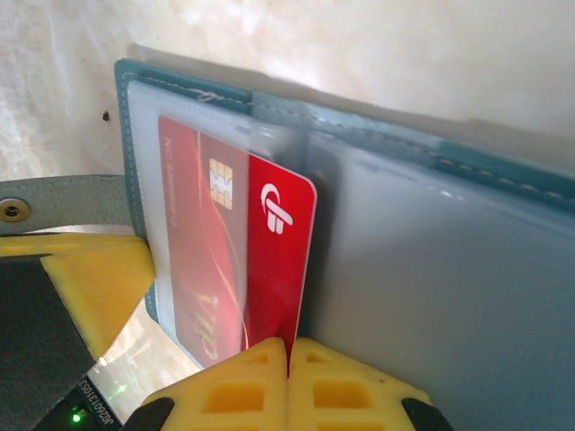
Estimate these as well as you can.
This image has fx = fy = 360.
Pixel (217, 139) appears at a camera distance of 8 cm.
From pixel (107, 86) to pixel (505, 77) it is 13 cm.
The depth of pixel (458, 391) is 7 cm.
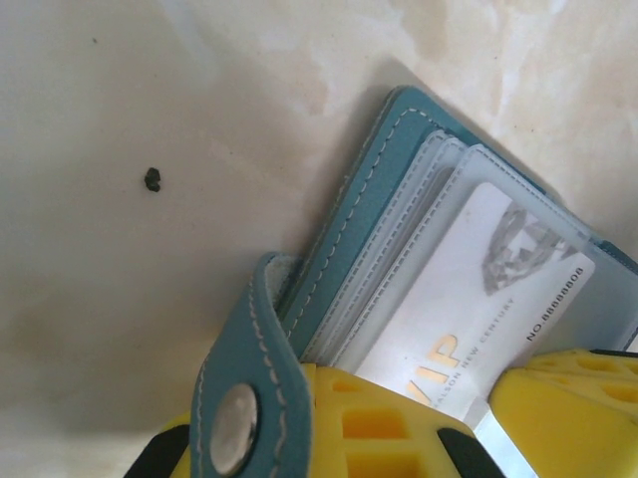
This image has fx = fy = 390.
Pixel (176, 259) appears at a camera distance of 7 cm.
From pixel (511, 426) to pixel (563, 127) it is 9 cm.
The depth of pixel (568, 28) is 10 cm.
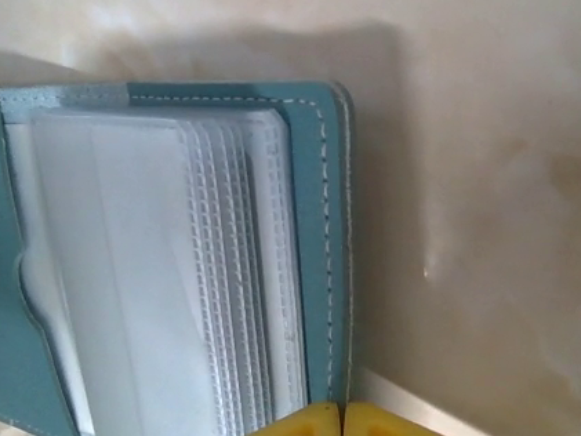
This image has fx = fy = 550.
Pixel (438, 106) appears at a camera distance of 8 cm.
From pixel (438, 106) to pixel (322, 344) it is 4 cm.
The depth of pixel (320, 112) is 9 cm.
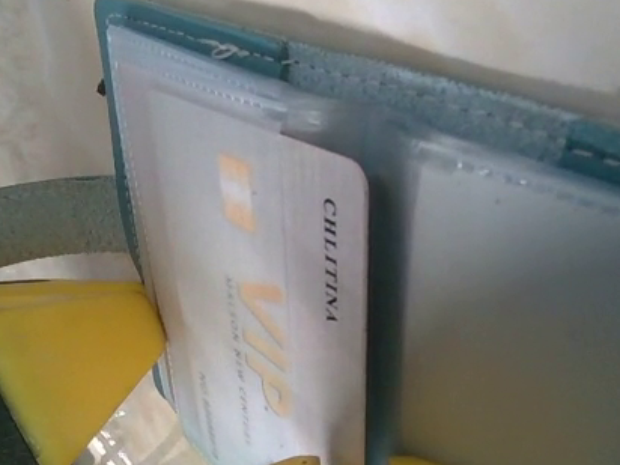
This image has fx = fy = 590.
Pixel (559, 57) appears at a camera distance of 6 cm.
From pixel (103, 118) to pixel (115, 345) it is 6 cm.
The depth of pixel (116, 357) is 13 cm.
